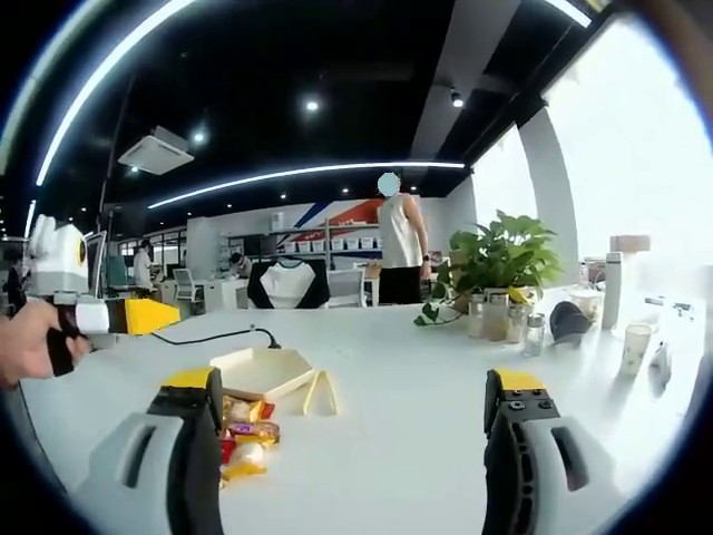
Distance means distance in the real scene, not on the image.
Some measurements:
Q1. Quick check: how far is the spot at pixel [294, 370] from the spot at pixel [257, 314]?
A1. 2.2 feet

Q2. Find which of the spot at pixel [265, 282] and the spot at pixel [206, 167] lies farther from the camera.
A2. the spot at pixel [206, 167]

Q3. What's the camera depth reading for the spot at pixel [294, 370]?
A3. 1.4 feet

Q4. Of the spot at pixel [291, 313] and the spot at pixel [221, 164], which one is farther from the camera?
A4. the spot at pixel [221, 164]

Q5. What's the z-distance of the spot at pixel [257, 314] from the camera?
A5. 3.3 feet

